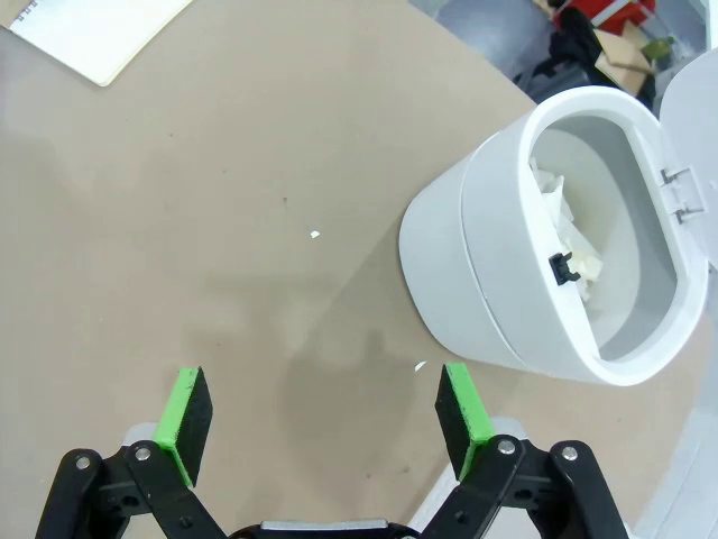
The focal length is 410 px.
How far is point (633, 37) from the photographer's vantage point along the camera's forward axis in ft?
3.86

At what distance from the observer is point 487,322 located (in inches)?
7.48

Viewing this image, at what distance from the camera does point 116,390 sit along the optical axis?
0.21m

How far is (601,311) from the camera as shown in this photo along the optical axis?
22.6 centimetres

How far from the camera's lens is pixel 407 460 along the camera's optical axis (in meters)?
0.25

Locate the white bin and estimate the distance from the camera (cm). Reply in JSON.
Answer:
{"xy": [484, 281], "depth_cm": 17.6}

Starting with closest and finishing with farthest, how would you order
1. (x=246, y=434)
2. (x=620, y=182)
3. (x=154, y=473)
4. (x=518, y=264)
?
1. (x=154, y=473)
2. (x=518, y=264)
3. (x=620, y=182)
4. (x=246, y=434)

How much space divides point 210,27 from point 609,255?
0.32 m

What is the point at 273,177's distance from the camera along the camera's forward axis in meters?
0.25

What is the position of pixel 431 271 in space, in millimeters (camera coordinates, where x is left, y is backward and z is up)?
(-40, -224, 3)

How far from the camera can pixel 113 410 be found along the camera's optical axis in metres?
0.21

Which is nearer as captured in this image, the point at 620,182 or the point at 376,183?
the point at 620,182

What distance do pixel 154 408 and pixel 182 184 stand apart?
14.0 centimetres

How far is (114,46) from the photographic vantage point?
0.23m

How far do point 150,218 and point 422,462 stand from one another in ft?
0.78

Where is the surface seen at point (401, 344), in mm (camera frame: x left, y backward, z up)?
(-27, -261, -43)

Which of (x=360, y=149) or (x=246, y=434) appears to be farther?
(x=360, y=149)
